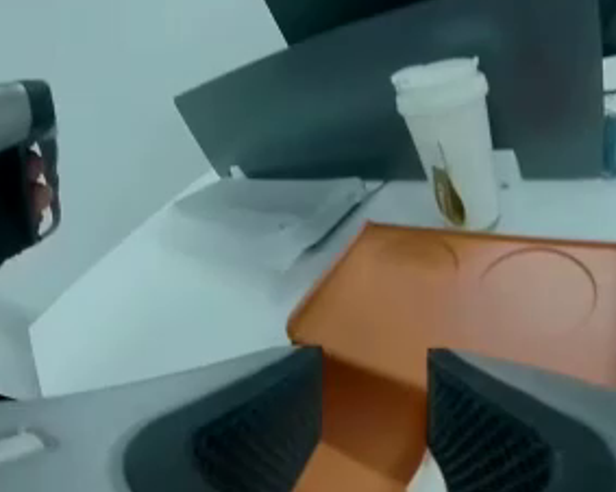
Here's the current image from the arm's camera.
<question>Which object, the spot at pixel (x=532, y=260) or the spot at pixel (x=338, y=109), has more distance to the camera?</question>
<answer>The spot at pixel (x=338, y=109)</answer>
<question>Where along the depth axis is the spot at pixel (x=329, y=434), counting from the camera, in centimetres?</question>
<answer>26.6 centimetres</answer>
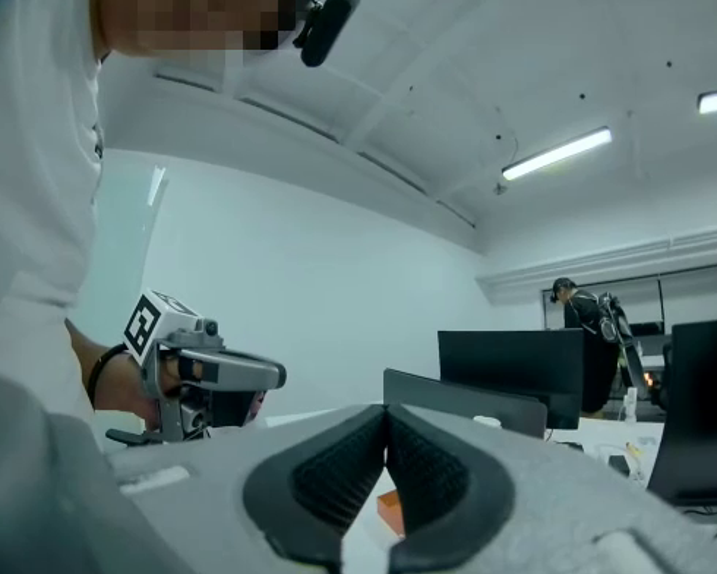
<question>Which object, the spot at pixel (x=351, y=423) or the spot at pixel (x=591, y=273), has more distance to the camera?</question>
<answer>The spot at pixel (x=591, y=273)</answer>
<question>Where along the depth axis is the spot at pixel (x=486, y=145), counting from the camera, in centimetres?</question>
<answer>227.0 centimetres</answer>
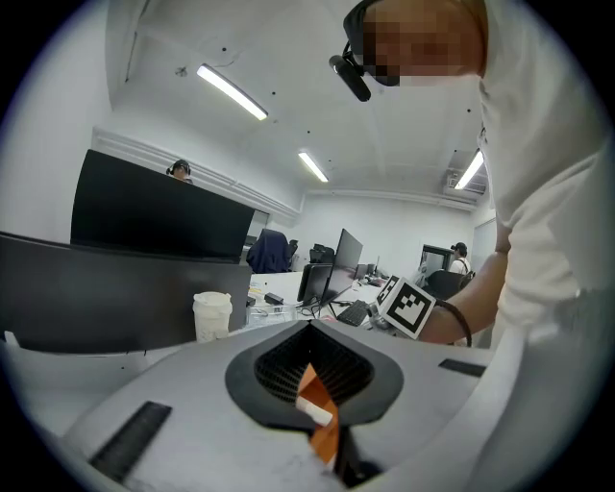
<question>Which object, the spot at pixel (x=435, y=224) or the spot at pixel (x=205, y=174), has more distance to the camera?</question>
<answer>The spot at pixel (x=435, y=224)</answer>
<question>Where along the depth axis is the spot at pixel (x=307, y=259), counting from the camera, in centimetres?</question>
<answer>450.1 centimetres</answer>
